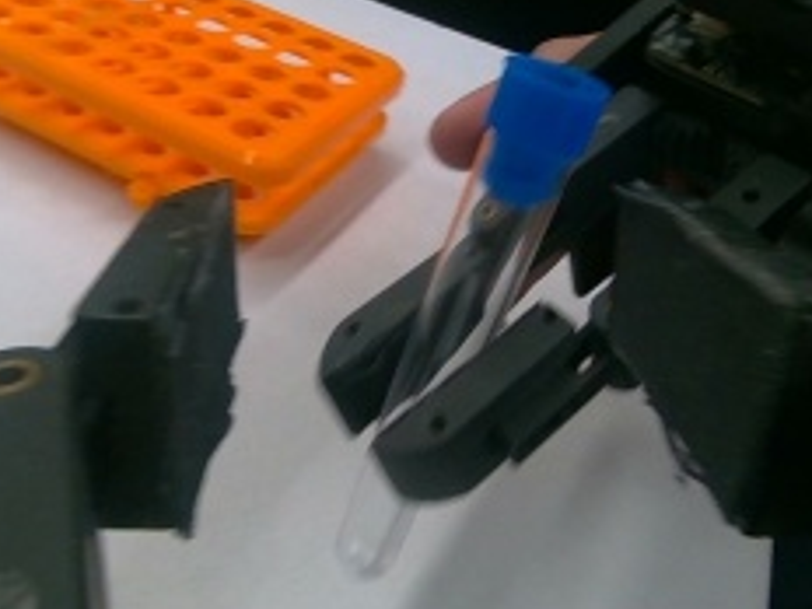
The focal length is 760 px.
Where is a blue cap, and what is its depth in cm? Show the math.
Pixel: (554, 96)
Opposite edges: (516, 205), (564, 63)
Apparent size = sqrt((564 - 516)^2 + (205 - 63)^2) = 150 px
Real size: about 2.2 cm
Distance from the camera = focal length * real size / apparent size = 760 * 2.2 / 150 = 11.1 cm
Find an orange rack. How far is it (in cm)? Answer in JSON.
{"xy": [155, 75], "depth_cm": 30.8}
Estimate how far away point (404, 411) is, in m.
0.127
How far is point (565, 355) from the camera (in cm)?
12.9
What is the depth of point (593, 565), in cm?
22.3
